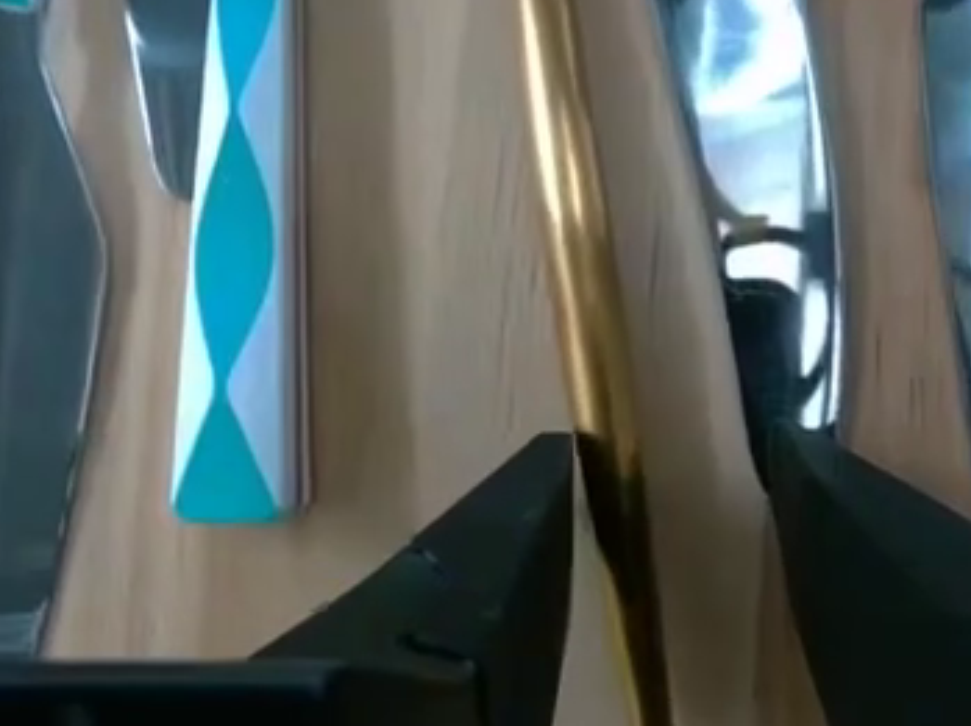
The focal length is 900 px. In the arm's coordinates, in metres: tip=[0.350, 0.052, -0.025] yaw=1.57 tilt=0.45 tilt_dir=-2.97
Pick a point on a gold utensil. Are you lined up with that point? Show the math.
Gold utensil: pixel (594, 340)
Going straight down, the gripper lands at: (684, 475)
Error right in the image: about -0.010 m
Error up in the image: about 0.016 m
Image right, in the arm's axes = (cos(yaw), sin(yaw)) = (cos(1.57), sin(1.57)) = (0.001, 1.000)
Image up, in the arm's axes = (-sin(yaw), cos(yaw)) = (-1.000, 0.001)
Move = error right * image right + error up * image up = -0.010 * (0.001, 1.000) + 0.016 * (-1.000, 0.001) = (-0.016, -0.010) m
Goal = tip + move = (0.350, 0.052) + (-0.016, -0.010) = (0.334, 0.042) m
Length of the move = sqrt((-0.016)^2 + (-0.010)^2) = 0.019 m
Lined up (within 0.02 m)? 0.019 < 0.02, so yes
